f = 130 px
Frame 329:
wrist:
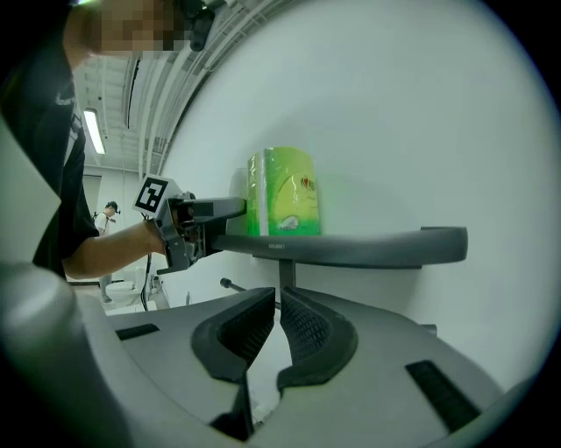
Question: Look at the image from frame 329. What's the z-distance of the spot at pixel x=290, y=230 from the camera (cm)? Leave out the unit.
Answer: 13.3

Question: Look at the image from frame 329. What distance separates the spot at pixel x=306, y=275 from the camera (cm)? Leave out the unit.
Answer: 20.7

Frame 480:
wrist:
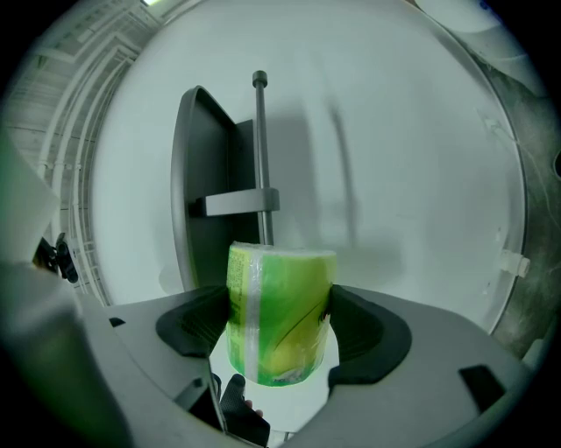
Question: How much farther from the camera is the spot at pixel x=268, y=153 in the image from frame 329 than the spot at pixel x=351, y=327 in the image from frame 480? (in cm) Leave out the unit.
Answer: 8.1

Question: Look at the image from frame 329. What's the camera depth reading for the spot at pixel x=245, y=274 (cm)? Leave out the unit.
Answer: 29.9

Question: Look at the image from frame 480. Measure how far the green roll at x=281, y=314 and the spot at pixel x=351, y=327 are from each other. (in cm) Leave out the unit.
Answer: 3.8

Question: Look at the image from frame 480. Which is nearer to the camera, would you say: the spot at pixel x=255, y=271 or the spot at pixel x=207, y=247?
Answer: spot at pixel x=255, y=271

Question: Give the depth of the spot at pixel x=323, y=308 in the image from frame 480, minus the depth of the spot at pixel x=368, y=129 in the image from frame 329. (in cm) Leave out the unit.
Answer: -7.3

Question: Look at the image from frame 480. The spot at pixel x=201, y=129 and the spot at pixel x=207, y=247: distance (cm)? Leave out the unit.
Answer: 11.5

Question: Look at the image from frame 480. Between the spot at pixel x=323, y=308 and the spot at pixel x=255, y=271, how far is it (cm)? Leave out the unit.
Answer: 4.9

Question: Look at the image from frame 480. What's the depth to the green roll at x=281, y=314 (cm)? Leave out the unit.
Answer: 6.0

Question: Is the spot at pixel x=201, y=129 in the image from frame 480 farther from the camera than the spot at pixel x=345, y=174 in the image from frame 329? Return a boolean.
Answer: False

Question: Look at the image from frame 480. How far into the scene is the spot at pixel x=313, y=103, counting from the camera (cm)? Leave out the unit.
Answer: 15.5

